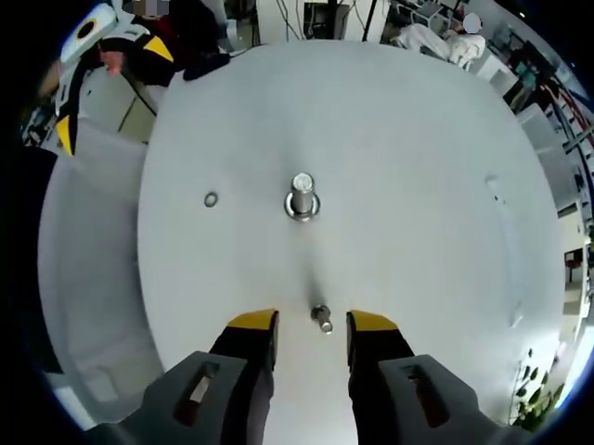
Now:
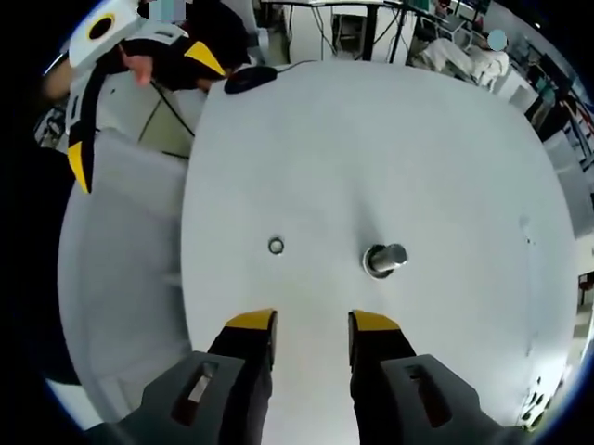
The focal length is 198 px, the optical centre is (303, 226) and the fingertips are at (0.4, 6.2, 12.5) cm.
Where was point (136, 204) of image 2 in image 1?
[103, 185]
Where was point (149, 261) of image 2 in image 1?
[114, 246]
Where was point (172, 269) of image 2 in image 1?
[133, 253]
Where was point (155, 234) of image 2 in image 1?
[118, 213]
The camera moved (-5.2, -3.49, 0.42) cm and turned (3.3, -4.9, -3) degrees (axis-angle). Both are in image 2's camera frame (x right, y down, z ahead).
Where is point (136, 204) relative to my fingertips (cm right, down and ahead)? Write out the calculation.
Same point in image 1: (103, 185)
Lens distortion: too large to triangulate
Estimated depth ~ 19.2 cm
Right of the camera ~ -22.2 cm
Down from the camera ~ -3.0 cm
From the fingertips = (right, down, depth) - fingertips = (-22.2, -3.0, 19.2) - (0.4, 6.2, 12.5) = (-22.6, -9.2, 6.7) cm
Would closing now pinch that exact spot? no
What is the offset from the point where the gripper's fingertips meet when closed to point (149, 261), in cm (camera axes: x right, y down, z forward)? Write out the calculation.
Same point in image 1: (114, 246)
Lens distortion: too large to triangulate
Estimated depth ~ 20.3 cm
Right of the camera ~ -20.6 cm
Down from the camera ~ 4.7 cm
From the fingertips = (right, down, depth) - fingertips = (-20.6, 4.7, 20.3) - (0.4, 6.2, 12.5) = (-21.0, -1.5, 7.8) cm
Would closing now pinch that exact spot? no
